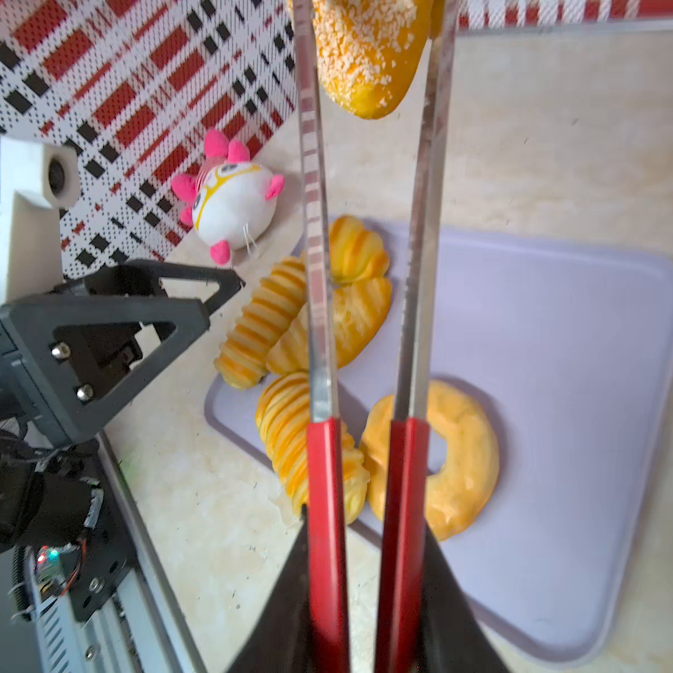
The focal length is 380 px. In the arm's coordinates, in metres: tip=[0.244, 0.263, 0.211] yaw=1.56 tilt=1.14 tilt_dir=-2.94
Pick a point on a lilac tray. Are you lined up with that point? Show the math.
Lilac tray: pixel (559, 321)
Where the gripper would land if lowered straight down: (482, 588)
Error right in the picture: about 0.092 m
Error up in the picture: about 0.163 m
Picture right, in the arm's axes = (cos(yaw), sin(yaw)) = (cos(1.56), sin(1.56)) = (0.011, 1.000)
Picture up, in the arm's axes = (-sin(yaw), cos(yaw)) = (-1.000, 0.011)
Move = error right * picture right + error up * picture up = 0.092 * (0.011, 1.000) + 0.163 * (-1.000, 0.011) = (-0.162, 0.094) m
Goal = tip + move = (0.244, 0.263) + (-0.162, 0.094) = (0.082, 0.357) m
Length of the move = sqrt((-0.162)^2 + 0.094^2) = 0.187 m
Lined up (within 0.02 m)? 0.187 >= 0.02, so no
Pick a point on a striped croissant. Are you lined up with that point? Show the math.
Striped croissant: pixel (275, 302)
Where the gripper would land if lowered straight down: (482, 588)
Error right in the picture: about -0.159 m
Error up in the picture: about 0.236 m
Picture right, in the arm's axes = (cos(yaw), sin(yaw)) = (cos(1.56), sin(1.56)) = (0.011, 1.000)
Picture up, in the arm's axes = (-sin(yaw), cos(yaw)) = (-1.000, 0.011)
Move = error right * picture right + error up * picture up = -0.159 * (0.011, 1.000) + 0.236 * (-1.000, 0.011) = (-0.238, -0.156) m
Goal = tip + move = (0.244, 0.263) + (-0.238, -0.156) = (0.006, 0.107) m
Length of the move = sqrt((-0.238)^2 + (-0.156)^2) = 0.285 m
Lined up (within 0.02 m)? 0.285 >= 0.02, so no
